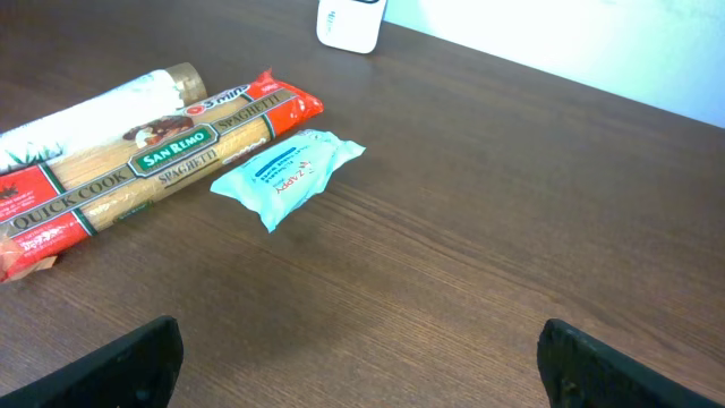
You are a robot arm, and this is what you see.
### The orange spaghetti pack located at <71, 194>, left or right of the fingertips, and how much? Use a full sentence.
Laterally, the orange spaghetti pack located at <71, 194> lies away from the gripper tips by 0.229 metres to the left.

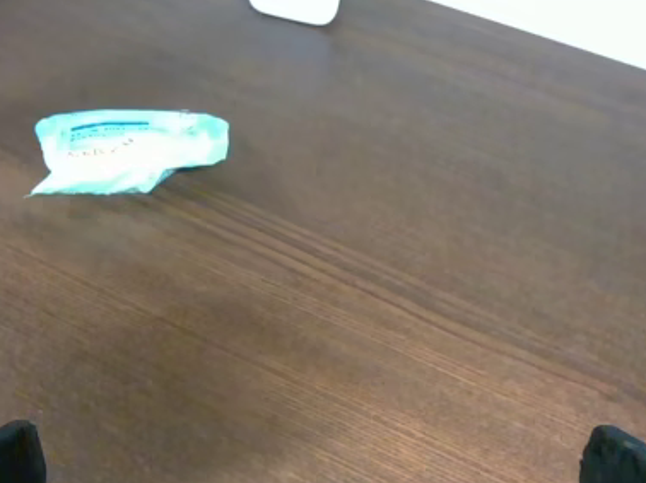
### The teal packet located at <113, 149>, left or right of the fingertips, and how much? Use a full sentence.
Laterally, the teal packet located at <113, 149> lies away from the gripper tips by 0.128 metres to the left.

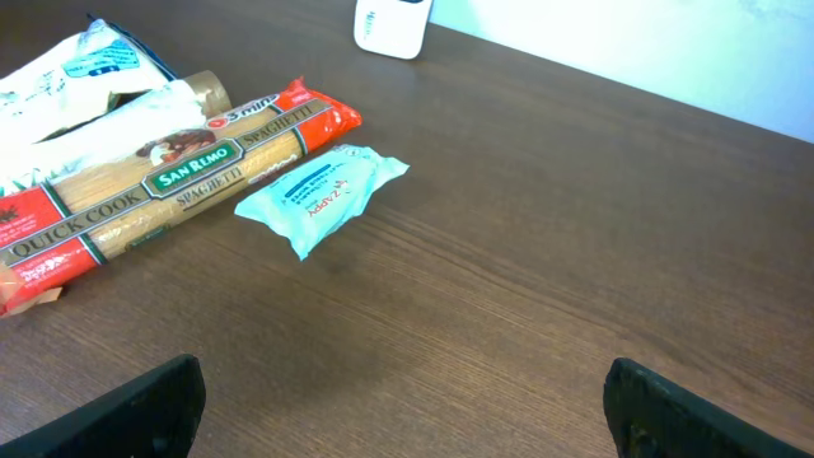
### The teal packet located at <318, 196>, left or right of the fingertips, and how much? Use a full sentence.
Laterally, the teal packet located at <318, 196> lies away from the gripper tips by 0.068 metres to the left.

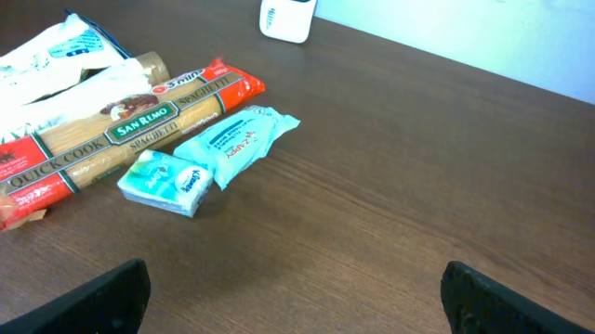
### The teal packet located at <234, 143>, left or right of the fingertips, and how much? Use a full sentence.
Laterally, the teal packet located at <234, 143> lies away from the gripper tips by 0.066 metres to the left.

